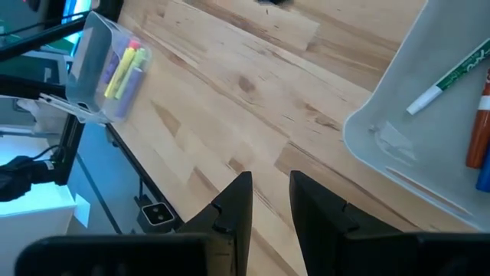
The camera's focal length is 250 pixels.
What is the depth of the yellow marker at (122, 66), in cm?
53.2
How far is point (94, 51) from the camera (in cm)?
56.6
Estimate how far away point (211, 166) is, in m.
0.388
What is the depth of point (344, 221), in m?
0.062
